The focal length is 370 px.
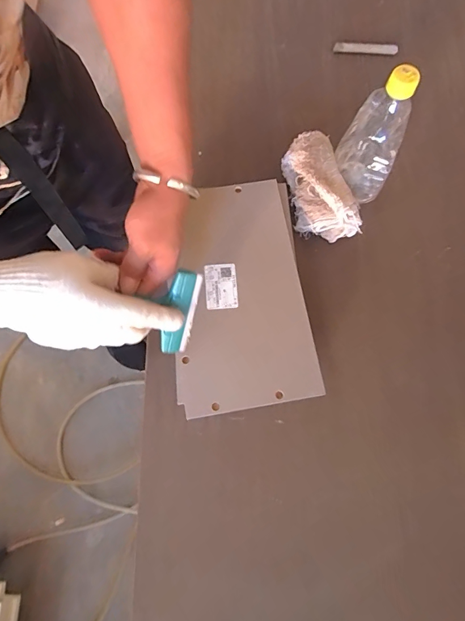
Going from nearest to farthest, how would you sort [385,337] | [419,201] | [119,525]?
1. [385,337]
2. [419,201]
3. [119,525]

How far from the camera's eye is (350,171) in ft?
1.825

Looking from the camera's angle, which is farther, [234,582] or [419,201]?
[419,201]

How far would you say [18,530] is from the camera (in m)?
1.014

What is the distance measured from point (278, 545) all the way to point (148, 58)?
1.781ft

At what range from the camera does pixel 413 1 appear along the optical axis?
0.650 metres

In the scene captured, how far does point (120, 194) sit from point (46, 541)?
0.939m

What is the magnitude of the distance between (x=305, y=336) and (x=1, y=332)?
3.396 feet

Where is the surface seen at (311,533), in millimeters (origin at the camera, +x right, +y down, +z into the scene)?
(97, 275, 461)

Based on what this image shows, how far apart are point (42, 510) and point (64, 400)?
0.972 ft

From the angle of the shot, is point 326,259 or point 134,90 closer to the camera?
point 134,90

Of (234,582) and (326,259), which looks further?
(326,259)

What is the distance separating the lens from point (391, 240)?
570 mm

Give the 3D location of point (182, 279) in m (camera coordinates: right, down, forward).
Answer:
(-0.051, -0.032, 0.381)

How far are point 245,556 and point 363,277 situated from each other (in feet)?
1.314

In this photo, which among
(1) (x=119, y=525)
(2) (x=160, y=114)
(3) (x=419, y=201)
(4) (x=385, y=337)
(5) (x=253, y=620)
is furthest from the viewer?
(1) (x=119, y=525)

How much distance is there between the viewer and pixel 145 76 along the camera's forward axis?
0.341 meters

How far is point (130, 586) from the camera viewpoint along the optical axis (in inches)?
39.39

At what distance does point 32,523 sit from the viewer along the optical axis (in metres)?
1.021

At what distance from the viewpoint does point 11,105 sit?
0.373 metres

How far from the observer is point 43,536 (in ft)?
3.309

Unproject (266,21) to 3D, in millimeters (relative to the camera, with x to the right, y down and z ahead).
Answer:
(60, -502, 649)

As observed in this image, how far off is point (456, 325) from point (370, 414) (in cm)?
18.3
